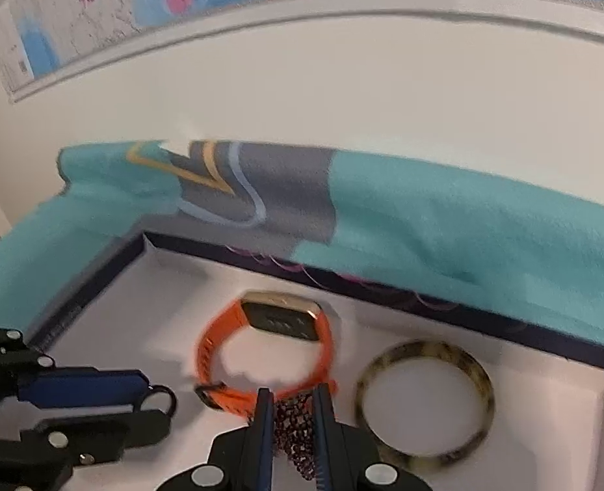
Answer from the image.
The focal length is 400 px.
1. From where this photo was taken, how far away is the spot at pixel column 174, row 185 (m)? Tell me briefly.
About 0.372m.
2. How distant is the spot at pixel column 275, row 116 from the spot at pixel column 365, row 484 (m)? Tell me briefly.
Just about 0.262m.
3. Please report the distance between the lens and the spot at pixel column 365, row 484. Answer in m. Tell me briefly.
Looks like 0.071m.
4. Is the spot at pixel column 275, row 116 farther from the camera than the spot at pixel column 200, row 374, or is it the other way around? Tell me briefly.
The spot at pixel column 275, row 116 is deeper.
